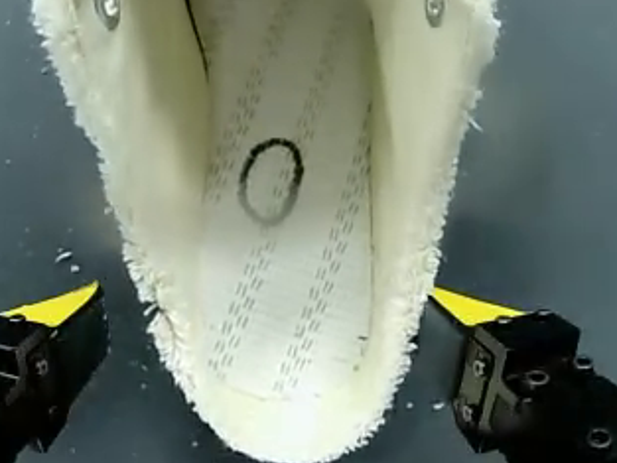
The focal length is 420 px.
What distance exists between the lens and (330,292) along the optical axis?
14.9cm

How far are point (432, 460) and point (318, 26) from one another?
19.6 cm

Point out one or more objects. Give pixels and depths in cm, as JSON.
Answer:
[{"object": "shoe", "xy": [273, 75], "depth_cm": 15.4}]

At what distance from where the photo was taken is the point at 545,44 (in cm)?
18.5

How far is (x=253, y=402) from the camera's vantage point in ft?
0.45

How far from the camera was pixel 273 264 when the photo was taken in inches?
5.79

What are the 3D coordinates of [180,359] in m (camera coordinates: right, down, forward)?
(-0.033, 0.035, 0.104)

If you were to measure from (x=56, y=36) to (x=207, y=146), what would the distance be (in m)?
0.09

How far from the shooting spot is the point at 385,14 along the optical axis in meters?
0.11

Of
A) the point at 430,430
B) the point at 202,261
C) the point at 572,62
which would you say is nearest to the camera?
the point at 202,261

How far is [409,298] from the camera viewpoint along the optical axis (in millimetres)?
109

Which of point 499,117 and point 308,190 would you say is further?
point 499,117

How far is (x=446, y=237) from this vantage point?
0.17m

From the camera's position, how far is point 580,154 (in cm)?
18.3

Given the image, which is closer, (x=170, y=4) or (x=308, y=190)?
(x=170, y=4)

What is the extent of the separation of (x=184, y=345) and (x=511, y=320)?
0.263 feet

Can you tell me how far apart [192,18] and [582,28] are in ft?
0.74

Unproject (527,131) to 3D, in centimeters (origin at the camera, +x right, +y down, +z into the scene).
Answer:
(10.8, -4.3, 17.9)
